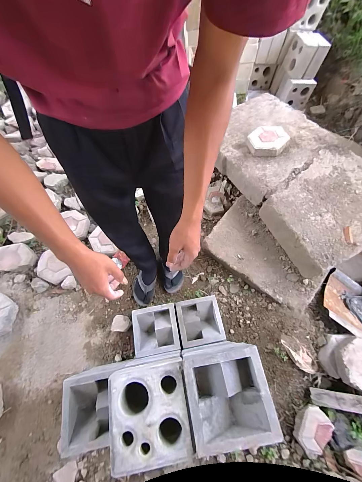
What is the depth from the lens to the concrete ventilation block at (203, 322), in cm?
100.9
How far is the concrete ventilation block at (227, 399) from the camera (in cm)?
54.3
